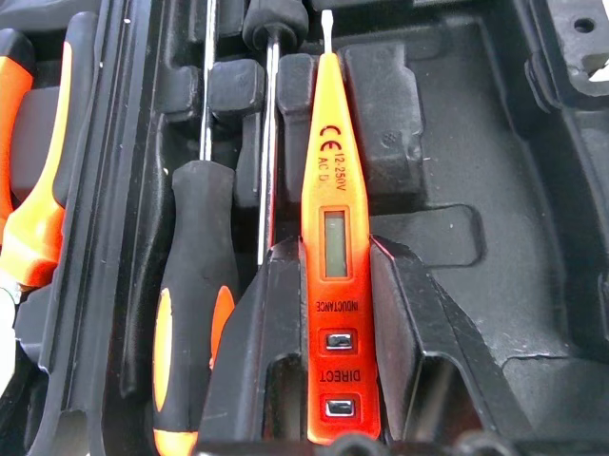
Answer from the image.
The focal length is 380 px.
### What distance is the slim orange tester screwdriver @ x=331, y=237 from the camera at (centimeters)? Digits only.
9.4

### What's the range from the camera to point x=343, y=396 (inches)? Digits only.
3.4

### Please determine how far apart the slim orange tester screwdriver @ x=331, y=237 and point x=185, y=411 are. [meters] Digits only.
0.056

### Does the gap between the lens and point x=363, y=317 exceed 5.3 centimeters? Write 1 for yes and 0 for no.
1

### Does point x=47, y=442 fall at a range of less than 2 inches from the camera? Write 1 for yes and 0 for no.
0

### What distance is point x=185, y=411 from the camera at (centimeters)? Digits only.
9.1

